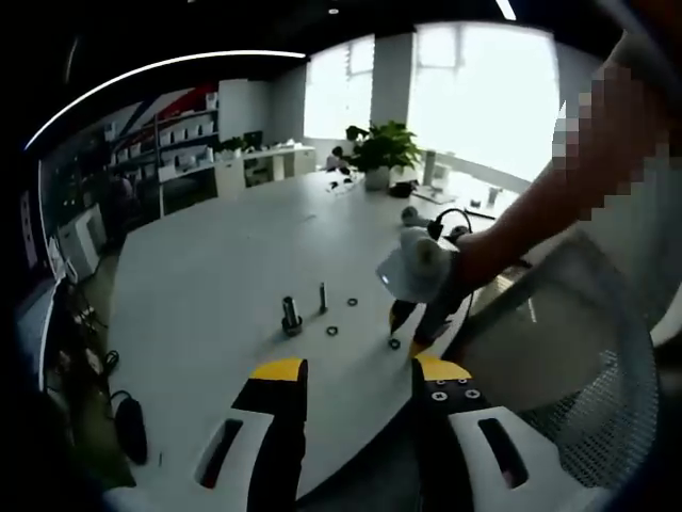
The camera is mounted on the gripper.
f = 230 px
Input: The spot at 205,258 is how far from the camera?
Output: 0.515 metres
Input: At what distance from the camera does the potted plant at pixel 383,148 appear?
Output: 0.933 metres
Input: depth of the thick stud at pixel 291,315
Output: 0.332 metres
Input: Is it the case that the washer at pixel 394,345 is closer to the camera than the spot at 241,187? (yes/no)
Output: yes
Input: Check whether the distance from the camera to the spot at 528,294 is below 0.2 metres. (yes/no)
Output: no
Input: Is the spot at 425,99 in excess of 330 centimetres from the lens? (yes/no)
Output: no
